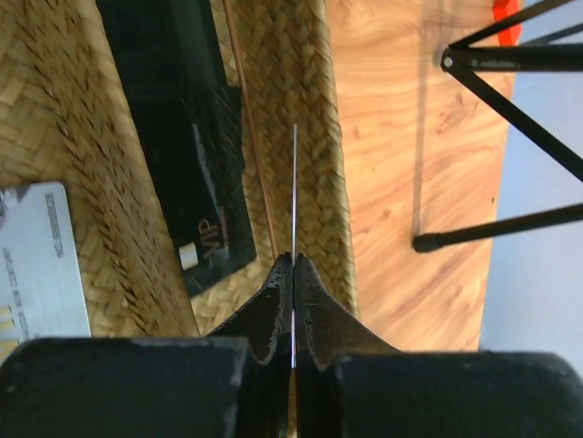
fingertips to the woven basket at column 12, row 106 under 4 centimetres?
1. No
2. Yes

1

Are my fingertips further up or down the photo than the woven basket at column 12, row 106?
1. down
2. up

1

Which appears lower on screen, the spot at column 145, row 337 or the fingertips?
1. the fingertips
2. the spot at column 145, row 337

2

